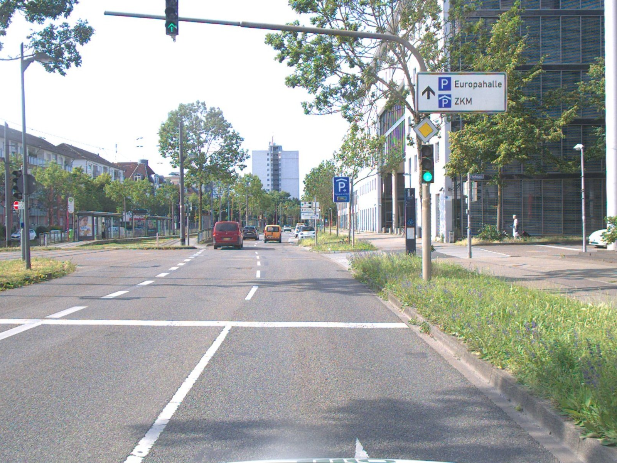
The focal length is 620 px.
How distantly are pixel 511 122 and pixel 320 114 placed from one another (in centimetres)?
2087

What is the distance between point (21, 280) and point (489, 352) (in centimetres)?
1300

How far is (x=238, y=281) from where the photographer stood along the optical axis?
1775 cm

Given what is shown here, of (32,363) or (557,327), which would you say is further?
(557,327)

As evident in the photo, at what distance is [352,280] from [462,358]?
35.4 ft

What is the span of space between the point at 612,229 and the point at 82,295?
63.0 feet

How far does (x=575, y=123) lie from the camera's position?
4155 cm

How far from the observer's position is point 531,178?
135 feet

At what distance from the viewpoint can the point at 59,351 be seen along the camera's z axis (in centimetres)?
763

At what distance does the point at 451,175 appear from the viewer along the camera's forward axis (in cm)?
3673

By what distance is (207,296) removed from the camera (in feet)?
45.3

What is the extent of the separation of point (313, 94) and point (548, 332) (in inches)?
489

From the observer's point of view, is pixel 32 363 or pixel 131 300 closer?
pixel 32 363

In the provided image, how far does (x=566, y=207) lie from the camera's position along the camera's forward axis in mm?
41623

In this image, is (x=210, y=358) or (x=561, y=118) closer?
(x=210, y=358)

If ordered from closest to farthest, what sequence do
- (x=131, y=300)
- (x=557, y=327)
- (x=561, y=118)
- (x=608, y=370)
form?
(x=608, y=370) < (x=557, y=327) < (x=131, y=300) < (x=561, y=118)

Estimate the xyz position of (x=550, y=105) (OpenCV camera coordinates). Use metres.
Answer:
(14.29, -7.05, 36.61)

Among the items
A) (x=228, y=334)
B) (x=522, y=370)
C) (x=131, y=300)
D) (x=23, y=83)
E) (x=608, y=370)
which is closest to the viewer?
(x=608, y=370)

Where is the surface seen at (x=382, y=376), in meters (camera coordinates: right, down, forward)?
(0.78, 1.45, 6.56)

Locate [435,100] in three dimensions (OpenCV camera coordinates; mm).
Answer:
(2766, -2725, 13570)

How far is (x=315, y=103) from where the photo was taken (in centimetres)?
1652

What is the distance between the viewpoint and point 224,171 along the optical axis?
54.6 meters

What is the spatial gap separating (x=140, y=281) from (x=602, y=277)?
12.1 metres
